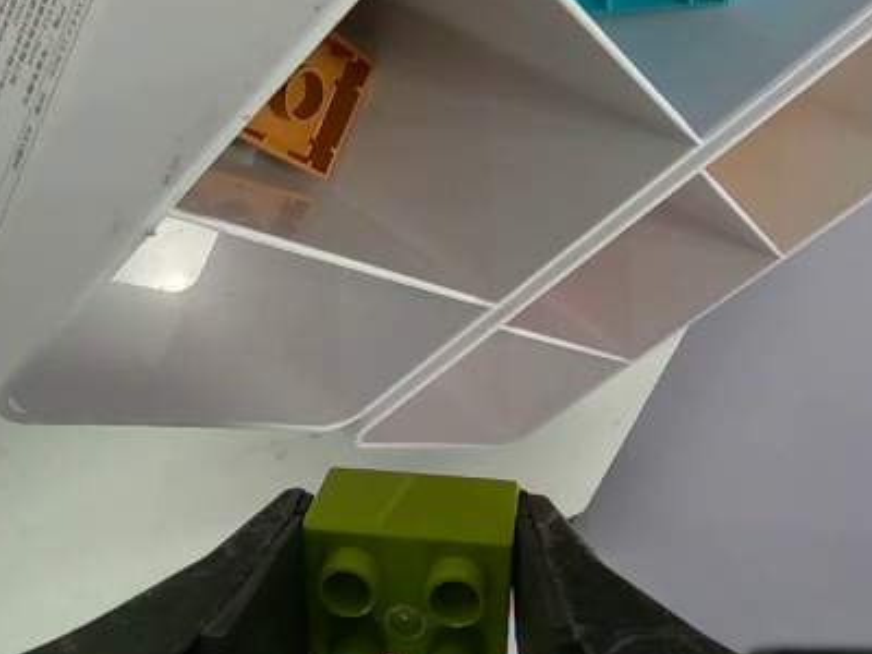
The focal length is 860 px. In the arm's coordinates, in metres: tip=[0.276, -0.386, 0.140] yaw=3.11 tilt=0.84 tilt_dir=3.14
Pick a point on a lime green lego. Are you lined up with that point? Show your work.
Lime green lego: at (406, 548)
Spot straight below the gripper: (44, 226)
Offset right in the image: about -0.014 m, after correcting for the viewing angle (in raw pixels, the point is right of the landing spot)
Offset up in the image: about 0.018 m, after correcting for the viewing angle (in raw pixels, the point is below the landing spot)
Image right, in the arm's axes = (cos(yaw), sin(yaw)) = (cos(3.11), sin(3.11)) = (-1.000, 0.032)
Image up, in the arm's axes = (-sin(yaw), cos(yaw)) = (-0.032, -1.000)
Move = offset right * image right + offset up * image up = -0.014 * (-1.000, 0.032) + 0.018 * (-0.032, -1.000) = (0.013, -0.018) m
Target = tip + move = (0.276, -0.386) + (0.013, -0.018) = (0.289, -0.404) m
Distance to move = sqrt(0.013^2 + (-0.018)^2) = 0.022 m
Lined up (within 0.02 m)? 0.022 >= 0.02, so no
